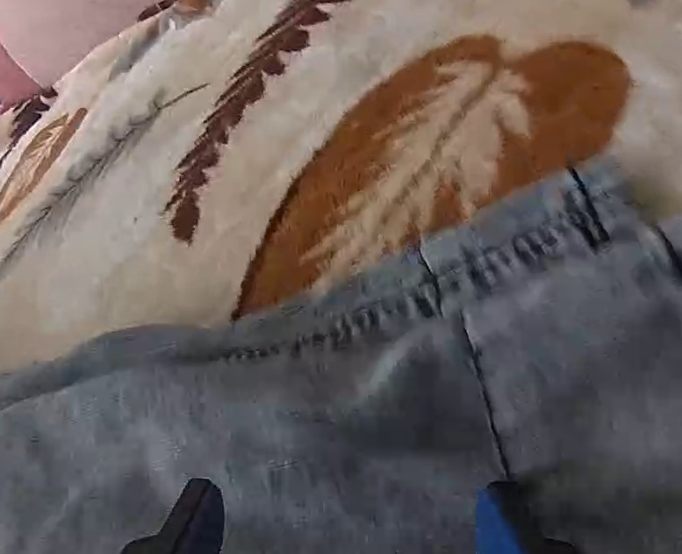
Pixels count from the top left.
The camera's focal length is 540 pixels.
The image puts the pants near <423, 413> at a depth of 12.8 centimeters.
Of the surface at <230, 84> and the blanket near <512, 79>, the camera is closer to the blanket near <512, 79>.
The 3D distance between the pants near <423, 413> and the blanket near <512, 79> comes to 12.8 centimeters.
